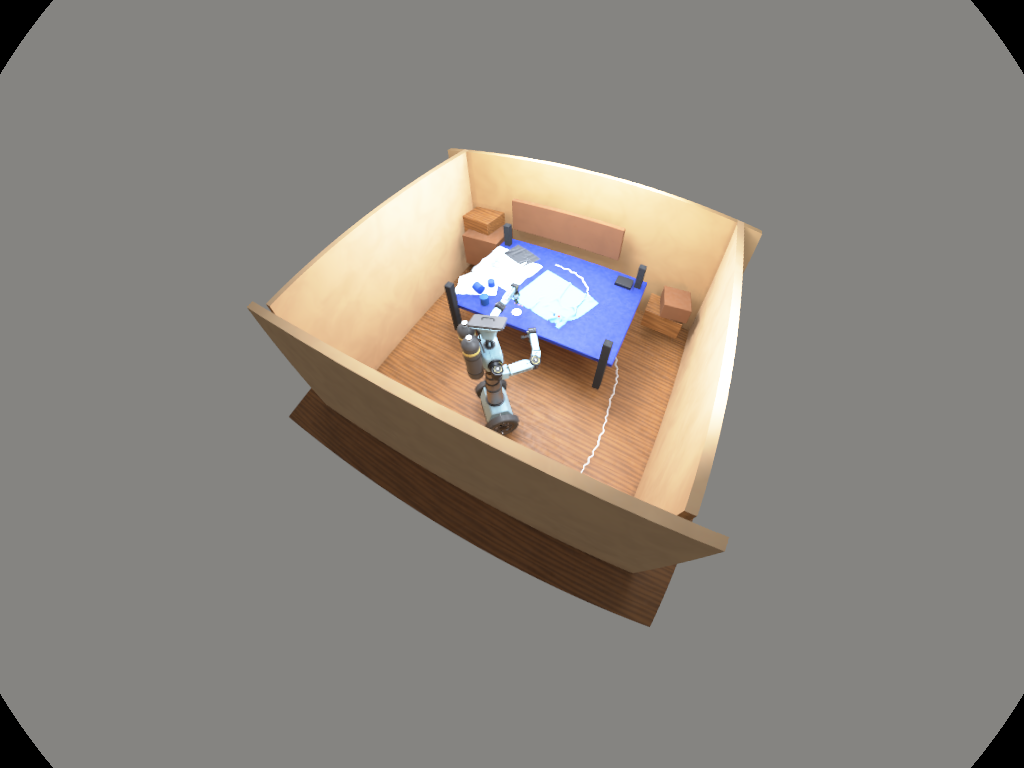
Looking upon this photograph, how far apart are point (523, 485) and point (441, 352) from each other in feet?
8.855

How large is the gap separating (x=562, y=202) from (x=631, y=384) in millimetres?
2375

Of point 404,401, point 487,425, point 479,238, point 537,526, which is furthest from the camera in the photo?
point 479,238

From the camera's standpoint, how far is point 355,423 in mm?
3919

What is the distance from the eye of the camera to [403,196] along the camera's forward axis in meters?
3.481

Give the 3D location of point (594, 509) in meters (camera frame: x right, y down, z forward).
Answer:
(0.457, 0.695, 1.882)

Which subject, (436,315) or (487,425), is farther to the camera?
(436,315)

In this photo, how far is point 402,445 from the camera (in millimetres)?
3298

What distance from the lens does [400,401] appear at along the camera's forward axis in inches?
82.76

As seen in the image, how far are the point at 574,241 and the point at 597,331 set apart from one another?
53.62 inches

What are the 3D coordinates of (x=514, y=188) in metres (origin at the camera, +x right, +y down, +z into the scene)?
(0.032, -2.511, 4.172)

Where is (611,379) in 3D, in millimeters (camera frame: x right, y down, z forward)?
(1181, -53, 4174)

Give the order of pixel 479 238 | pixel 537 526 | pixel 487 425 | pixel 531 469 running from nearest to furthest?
pixel 531 469 → pixel 537 526 → pixel 487 425 → pixel 479 238

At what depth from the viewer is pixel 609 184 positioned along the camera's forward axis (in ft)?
11.523

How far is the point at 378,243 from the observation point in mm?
3496

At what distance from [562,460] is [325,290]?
295.3cm

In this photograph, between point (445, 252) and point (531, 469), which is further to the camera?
point (445, 252)

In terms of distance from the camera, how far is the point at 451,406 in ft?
13.343

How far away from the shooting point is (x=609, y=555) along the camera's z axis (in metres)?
2.757

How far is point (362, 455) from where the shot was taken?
3768 mm

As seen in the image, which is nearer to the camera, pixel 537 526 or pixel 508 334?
pixel 537 526

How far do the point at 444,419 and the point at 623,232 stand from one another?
10.057ft

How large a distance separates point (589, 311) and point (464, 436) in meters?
2.318
